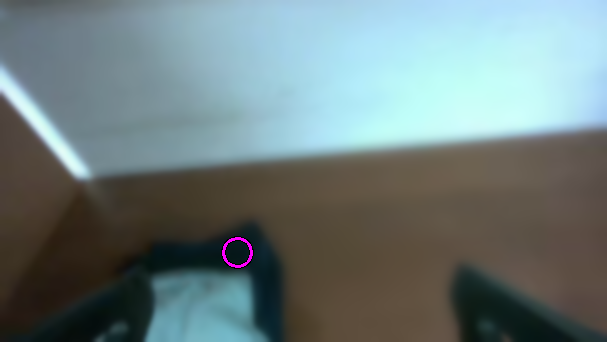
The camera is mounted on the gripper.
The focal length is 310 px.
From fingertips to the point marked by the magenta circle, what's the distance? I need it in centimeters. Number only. 44
